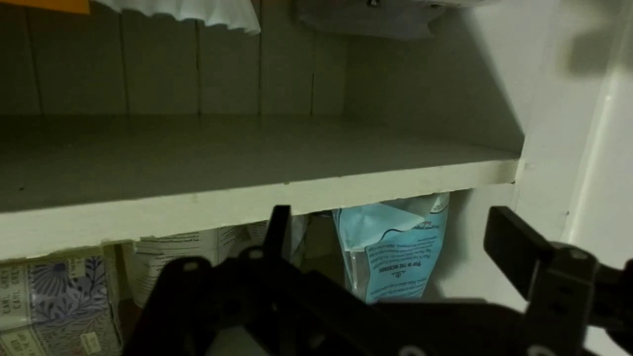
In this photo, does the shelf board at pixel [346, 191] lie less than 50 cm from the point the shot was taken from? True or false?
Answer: true
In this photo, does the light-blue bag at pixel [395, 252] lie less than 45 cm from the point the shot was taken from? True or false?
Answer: true
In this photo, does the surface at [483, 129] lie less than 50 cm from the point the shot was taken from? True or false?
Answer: true
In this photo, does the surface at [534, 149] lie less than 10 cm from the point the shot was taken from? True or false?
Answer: false
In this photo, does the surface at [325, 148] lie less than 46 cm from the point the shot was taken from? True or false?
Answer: true
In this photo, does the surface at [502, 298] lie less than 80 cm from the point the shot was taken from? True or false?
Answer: true
